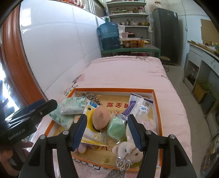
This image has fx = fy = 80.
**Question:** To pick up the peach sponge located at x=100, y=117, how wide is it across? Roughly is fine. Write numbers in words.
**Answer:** Thirty-eight millimetres.

